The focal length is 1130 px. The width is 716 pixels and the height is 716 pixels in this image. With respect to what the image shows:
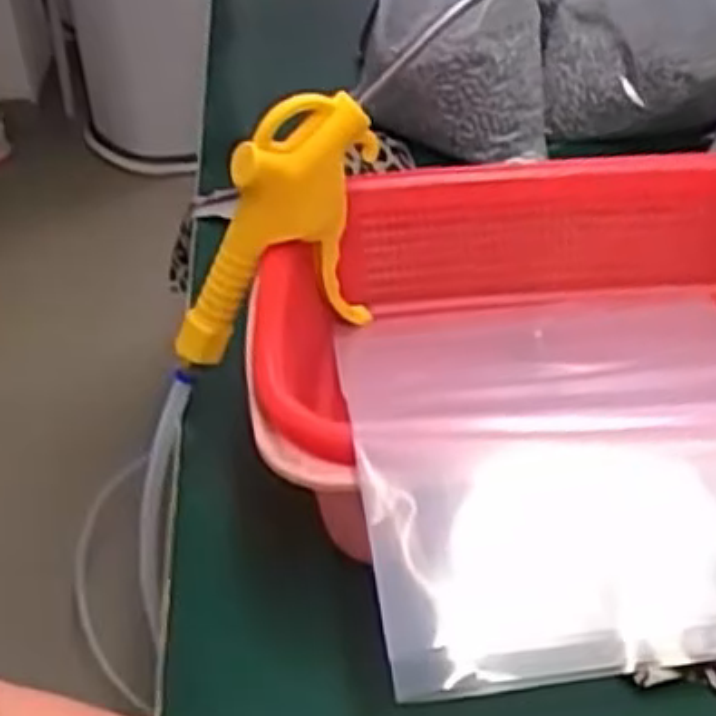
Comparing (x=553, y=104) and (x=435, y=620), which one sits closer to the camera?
(x=435, y=620)

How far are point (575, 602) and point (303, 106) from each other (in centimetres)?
23.5

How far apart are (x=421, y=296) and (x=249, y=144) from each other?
147mm

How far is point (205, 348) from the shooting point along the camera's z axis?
526mm

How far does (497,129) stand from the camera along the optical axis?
74.2cm

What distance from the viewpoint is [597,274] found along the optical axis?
581 millimetres

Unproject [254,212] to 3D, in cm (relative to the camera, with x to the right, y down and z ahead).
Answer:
(-4.6, -6.5, 50.1)

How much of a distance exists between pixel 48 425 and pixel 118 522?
0.88 metres

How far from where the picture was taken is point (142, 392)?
227.9 centimetres

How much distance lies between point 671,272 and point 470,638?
282 mm

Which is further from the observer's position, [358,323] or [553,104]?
[553,104]

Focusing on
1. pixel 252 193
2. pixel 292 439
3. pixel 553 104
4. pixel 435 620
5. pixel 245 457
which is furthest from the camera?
pixel 553 104

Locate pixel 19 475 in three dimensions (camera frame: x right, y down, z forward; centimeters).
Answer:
(-66.0, 22.8, 224.2)

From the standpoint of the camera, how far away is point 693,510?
37.9 cm

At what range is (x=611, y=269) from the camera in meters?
0.58

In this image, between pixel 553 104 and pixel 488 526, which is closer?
pixel 488 526

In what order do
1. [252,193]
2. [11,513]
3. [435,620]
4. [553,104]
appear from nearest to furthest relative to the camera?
[435,620] → [252,193] → [553,104] → [11,513]

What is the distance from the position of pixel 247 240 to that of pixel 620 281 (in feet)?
0.66

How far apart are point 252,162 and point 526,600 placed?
220 mm

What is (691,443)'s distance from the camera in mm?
393

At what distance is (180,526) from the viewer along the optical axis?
58.0 centimetres

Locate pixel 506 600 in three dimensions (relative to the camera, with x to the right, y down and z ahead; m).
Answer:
(0.049, 0.079, 0.371)

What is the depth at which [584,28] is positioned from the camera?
757mm
